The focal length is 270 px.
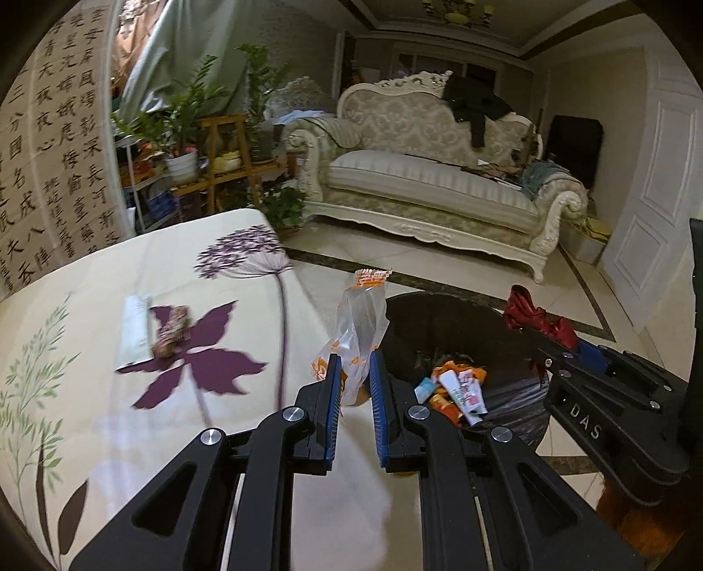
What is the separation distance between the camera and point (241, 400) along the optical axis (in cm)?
16.2

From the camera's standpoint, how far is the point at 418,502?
118 mm

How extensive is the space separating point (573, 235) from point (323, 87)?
4072mm

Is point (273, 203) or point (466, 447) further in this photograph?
point (273, 203)

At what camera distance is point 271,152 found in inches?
46.90

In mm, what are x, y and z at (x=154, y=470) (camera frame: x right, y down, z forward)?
(-129, 113, 109)

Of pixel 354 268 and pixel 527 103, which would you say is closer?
pixel 354 268

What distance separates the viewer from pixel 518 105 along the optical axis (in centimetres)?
322.2

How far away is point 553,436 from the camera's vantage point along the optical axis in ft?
2.14

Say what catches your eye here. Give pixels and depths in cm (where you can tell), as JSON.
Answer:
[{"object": "white door", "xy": [668, 175]}, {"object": "white packet", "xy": [133, 330], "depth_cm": 19.3}, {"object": "calligraphy screen", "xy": [52, 153]}, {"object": "ornate cream sofa", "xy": [431, 175], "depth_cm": 133.8}, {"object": "red wrapper", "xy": [532, 316], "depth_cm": 15.5}, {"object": "floral tablecloth", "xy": [88, 417]}]

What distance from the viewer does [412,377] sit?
13.91 inches

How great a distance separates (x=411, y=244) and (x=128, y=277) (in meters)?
1.55

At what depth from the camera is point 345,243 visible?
1576 millimetres

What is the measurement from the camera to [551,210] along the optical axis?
1195 millimetres

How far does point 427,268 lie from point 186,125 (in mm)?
1445

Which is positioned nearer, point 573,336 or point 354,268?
point 573,336

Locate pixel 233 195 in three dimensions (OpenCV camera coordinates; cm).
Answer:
(-61.9, -51.0, 121.7)

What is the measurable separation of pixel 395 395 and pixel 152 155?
1.65m
